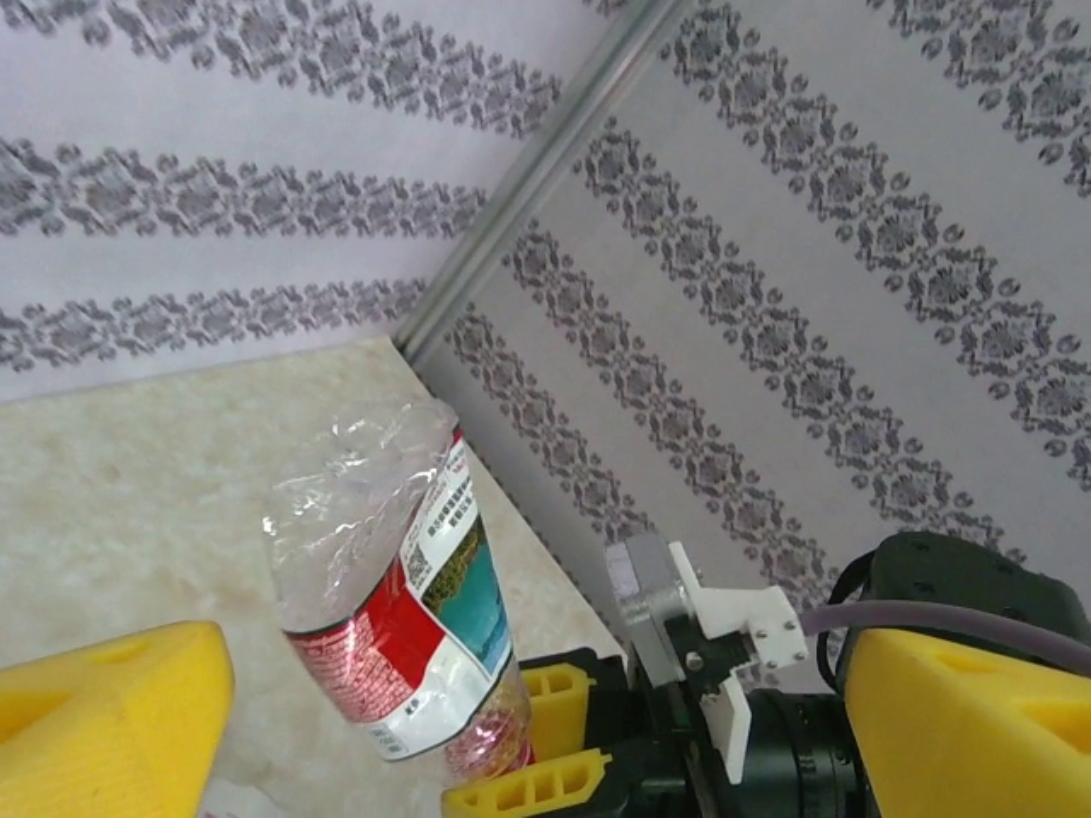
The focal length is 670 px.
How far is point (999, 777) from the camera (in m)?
0.07
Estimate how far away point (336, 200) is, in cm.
57.7
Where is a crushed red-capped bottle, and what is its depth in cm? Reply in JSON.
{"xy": [387, 588], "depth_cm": 16.5}
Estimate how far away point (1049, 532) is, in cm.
54.0
